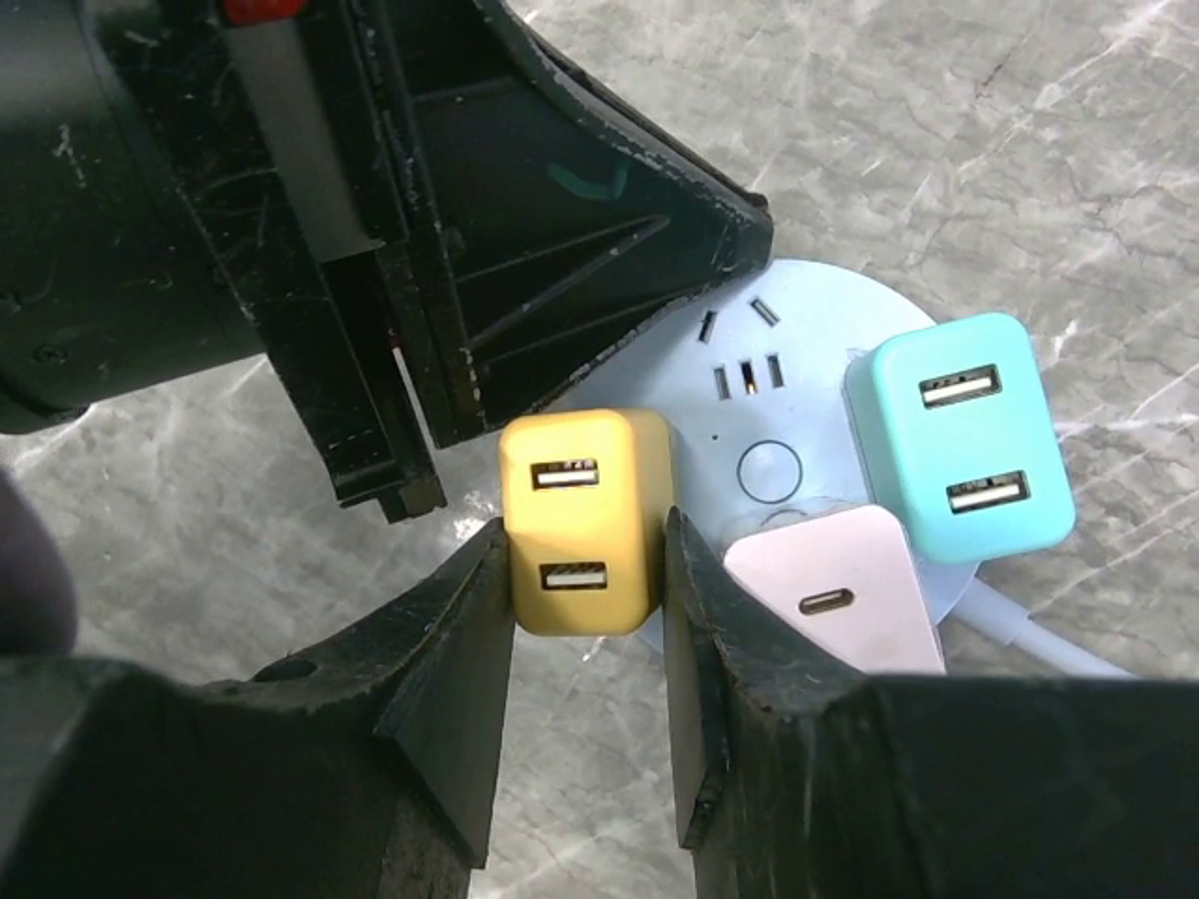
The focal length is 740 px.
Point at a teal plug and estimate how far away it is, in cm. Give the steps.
Location: (956, 435)
Edge pixels: (927, 329), (987, 559)
Size in the image = sqrt((987 - 927)^2 + (559 - 329)^2) = 238 px
Physical size ≈ 4.3 cm
Depth = focal length * physical size / size in the image = 740 * 4.3 / 238 = 13.4 cm
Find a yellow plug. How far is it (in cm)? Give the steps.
Location: (583, 506)
Edge pixels: (583, 411), (594, 636)
Size in the image = sqrt((594 - 583)^2 + (636 - 411)^2) = 225 px
Physical size ≈ 3.8 cm
Depth = focal length * physical size / size in the image = 740 * 3.8 / 225 = 12.5 cm
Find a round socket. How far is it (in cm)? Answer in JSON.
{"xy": [825, 308], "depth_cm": 16.5}
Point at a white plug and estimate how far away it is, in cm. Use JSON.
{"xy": [840, 587], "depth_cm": 12.6}
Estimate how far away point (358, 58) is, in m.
0.08
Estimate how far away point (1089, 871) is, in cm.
2.8
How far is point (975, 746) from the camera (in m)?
0.03
